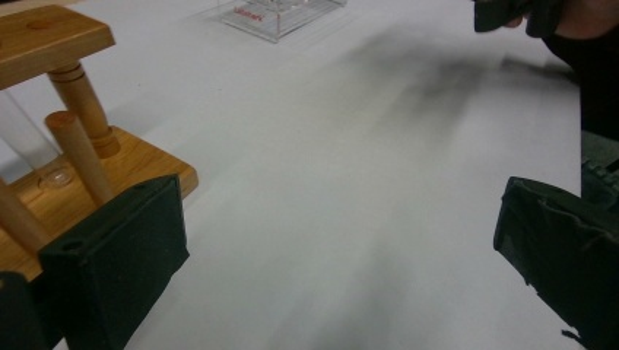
Is the wooden rack at (x=44, y=44) nearer the camera than the spot at pixel (x=241, y=190), or is it the reverse?
wooden rack at (x=44, y=44)
How much distance lies between the spot at pixel (x=516, y=126) and the wooden rack at (x=44, y=44), point to point? Use millimetres. No need to be exact. Just the number.
313
From the camera's point of view, which is nearer: the spot at pixel (x=86, y=324) or the spot at pixel (x=300, y=98)?
spot at pixel (x=86, y=324)
How do the spot at pixel (x=466, y=180) and the spot at pixel (x=516, y=126) compare, which is closer to the camera?
spot at pixel (x=466, y=180)
Please report the distance between the lens and the spot at pixel (x=475, y=63). Use millimetres. No need to be exact. Just the number.
341
please estimate depth for the spot at pixel (x=168, y=89)
Use millimetres. No need to be exact. Just the number.
253
